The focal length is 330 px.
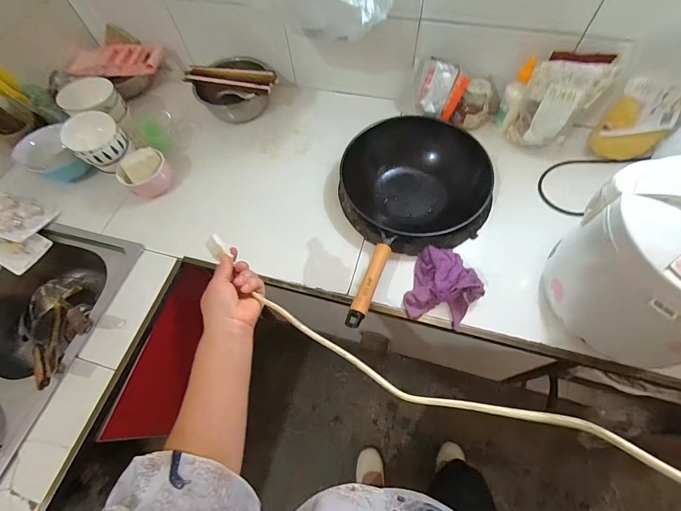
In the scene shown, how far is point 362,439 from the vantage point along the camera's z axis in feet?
4.12

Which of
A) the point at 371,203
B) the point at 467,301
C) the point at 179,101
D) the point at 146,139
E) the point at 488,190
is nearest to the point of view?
the point at 467,301

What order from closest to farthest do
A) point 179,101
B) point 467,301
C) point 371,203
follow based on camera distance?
point 467,301
point 371,203
point 179,101

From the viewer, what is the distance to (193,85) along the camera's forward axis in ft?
2.85

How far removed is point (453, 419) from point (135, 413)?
1.09 meters

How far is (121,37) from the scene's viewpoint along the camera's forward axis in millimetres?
943

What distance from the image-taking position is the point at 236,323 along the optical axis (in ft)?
1.32

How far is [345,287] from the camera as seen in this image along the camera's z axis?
663mm

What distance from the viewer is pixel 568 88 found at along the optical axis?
66.7 cm

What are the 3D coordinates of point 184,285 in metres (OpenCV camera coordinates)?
(-0.355, 0.068, 0.745)

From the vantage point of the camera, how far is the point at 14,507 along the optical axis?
1.861ft

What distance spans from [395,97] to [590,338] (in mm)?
715

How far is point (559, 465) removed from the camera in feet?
3.65

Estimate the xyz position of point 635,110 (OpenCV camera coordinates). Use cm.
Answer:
(61.5, -30.2, 68.2)

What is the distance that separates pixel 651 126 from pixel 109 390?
1242 millimetres

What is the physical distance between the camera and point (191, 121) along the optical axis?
92.4 centimetres

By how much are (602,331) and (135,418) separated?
882 mm

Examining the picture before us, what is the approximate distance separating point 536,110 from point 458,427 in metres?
1.11

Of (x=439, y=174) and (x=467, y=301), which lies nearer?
(x=467, y=301)

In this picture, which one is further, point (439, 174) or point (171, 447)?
point (439, 174)

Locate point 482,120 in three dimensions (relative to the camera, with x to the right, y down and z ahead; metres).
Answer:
(0.352, -0.336, 0.812)

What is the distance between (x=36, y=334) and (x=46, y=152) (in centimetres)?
46.4

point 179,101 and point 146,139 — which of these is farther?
point 179,101
